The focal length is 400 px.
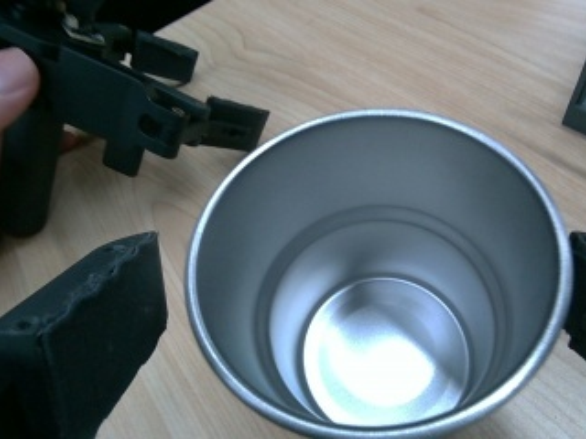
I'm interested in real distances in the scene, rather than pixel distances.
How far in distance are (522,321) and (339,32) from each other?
255 millimetres

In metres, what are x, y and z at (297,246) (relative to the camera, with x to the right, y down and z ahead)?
(0.002, 0.008, 0.126)

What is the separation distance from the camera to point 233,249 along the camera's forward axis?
0.348 feet

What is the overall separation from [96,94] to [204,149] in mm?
79

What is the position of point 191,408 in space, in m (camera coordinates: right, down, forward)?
(-0.039, 0.073, 0.156)

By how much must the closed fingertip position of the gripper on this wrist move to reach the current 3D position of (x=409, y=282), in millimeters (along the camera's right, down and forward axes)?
(23, 16, 26)

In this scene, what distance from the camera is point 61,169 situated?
0.26m

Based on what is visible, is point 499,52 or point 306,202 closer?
point 306,202

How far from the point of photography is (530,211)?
0.08 m

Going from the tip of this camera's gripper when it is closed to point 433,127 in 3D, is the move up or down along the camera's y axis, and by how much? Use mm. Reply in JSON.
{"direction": "up", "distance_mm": 30}

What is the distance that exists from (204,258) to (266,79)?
202 millimetres

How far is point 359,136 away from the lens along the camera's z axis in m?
0.11

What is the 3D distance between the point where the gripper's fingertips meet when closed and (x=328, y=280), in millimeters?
31

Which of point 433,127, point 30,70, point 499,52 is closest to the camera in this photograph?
point 433,127

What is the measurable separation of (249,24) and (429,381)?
0.29 meters

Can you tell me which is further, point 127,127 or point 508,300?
point 127,127

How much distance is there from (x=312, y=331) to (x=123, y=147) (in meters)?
0.11

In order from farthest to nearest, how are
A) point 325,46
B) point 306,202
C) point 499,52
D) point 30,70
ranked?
point 325,46 > point 499,52 > point 30,70 > point 306,202

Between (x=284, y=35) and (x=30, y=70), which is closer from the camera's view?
(x=30, y=70)

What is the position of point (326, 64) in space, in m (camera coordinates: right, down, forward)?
(0.023, -0.102, 0.260)

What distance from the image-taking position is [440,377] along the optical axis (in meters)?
0.12

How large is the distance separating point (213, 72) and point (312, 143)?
8.14 inches

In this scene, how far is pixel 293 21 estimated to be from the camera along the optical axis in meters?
0.30

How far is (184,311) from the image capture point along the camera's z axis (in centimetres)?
18.2

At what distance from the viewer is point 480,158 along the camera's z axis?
0.09 meters

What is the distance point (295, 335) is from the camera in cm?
13.4

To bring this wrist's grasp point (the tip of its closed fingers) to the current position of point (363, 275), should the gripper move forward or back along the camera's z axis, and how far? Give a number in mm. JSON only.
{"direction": "forward", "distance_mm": 29}
